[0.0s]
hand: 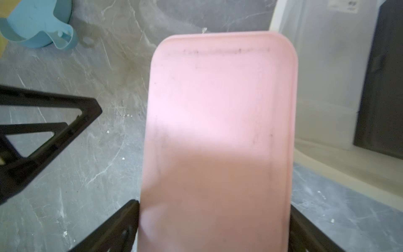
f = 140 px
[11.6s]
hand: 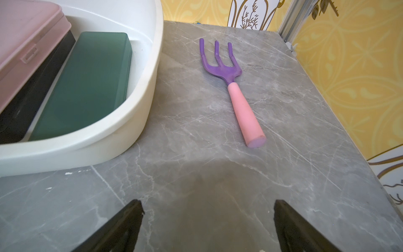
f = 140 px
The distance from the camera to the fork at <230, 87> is 23.0 centimetres.
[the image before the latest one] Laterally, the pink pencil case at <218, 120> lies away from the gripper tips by 0.7 centimetres to the right.
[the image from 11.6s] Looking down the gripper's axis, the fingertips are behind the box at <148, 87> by 6.1 centimetres.
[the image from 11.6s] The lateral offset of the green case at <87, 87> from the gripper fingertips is 14.3 centimetres to the left.
